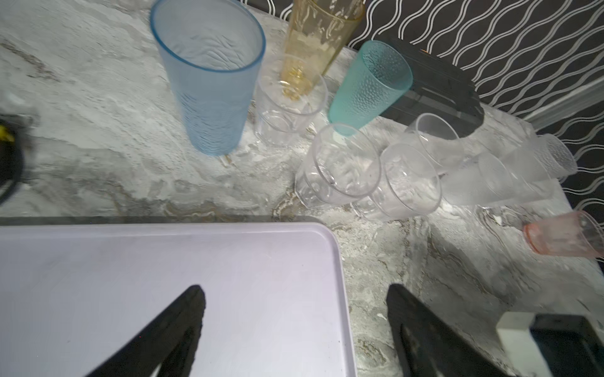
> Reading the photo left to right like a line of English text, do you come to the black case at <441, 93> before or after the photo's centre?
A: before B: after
B
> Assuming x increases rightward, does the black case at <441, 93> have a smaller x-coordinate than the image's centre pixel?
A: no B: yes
A
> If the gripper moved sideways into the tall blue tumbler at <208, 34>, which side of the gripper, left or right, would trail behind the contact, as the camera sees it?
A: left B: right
B
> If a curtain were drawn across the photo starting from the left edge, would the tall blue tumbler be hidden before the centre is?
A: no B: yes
B
